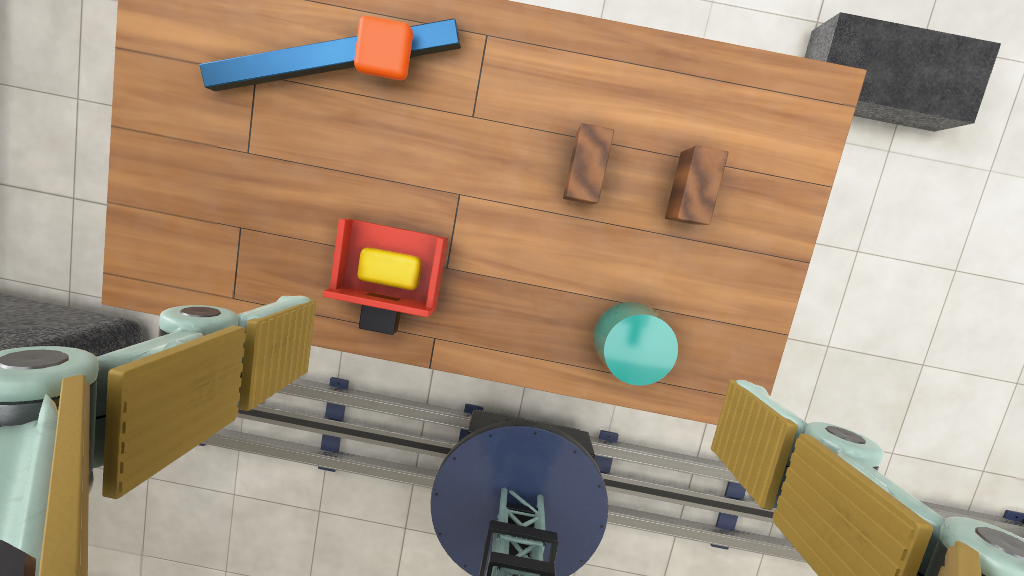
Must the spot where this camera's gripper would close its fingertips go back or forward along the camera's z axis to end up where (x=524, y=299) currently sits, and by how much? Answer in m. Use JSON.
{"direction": "forward", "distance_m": 0.494}

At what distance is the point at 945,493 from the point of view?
58.83 inches

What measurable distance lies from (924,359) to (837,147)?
1.215 meters

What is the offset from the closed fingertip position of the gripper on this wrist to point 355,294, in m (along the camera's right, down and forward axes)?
(-0.223, -0.028, 0.452)

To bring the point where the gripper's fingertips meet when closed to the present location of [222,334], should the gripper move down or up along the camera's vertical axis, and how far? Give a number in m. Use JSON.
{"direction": "up", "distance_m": 0.023}

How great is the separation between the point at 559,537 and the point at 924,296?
51.67 inches

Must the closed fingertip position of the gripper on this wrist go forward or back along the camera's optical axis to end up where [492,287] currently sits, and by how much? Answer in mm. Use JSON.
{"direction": "forward", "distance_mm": 493}

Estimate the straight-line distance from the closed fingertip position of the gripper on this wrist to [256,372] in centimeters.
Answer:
9.8

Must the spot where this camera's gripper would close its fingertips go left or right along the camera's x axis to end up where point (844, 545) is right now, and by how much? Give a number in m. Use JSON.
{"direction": "right", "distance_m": 0.086}

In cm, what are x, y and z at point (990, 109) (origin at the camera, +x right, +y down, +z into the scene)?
(136.8, -51.0, 131.6)

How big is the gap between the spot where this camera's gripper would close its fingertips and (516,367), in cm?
51.8

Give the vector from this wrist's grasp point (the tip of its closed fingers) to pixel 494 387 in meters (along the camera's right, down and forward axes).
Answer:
(-0.058, 0.285, 1.292)

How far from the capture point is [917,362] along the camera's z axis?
143.3 cm

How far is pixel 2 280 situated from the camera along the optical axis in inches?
58.57

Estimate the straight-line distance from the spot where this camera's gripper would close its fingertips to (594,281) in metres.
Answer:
0.504

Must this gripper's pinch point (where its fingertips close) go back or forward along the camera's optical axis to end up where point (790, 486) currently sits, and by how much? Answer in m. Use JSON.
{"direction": "back", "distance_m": 0.051}

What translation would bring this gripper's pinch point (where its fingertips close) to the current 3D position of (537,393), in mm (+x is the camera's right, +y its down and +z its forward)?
(81, 304, 1291)

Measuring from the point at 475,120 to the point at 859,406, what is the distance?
1.535m

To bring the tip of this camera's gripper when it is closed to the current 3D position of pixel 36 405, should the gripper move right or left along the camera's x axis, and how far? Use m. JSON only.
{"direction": "left", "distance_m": 0.098}

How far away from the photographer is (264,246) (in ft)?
2.269
